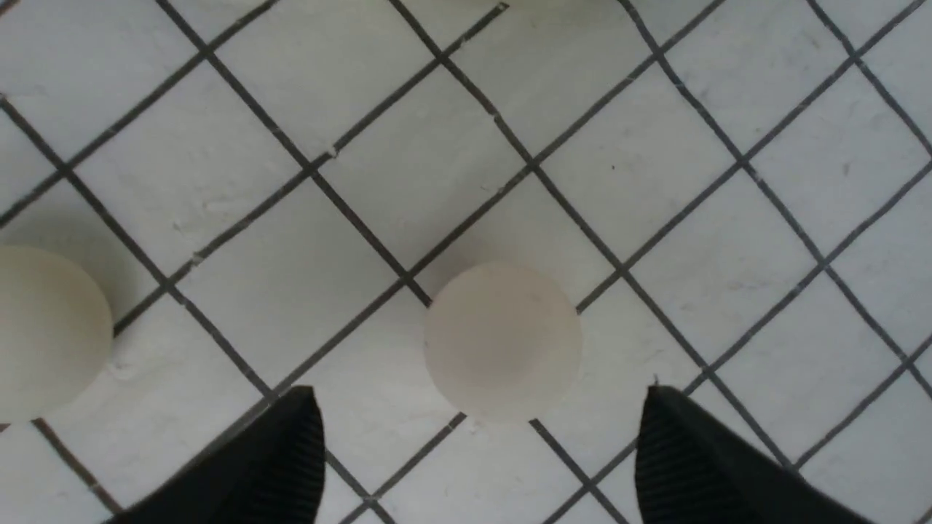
### will need to grip one of the balls, how wide is it
Reply in plain English.
The estimated width of one of the balls is 3.9cm.

### Depth estimate for the tablecloth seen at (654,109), please. Reply in plain English.
The estimated depth of the tablecloth from the camera is 18.9cm.

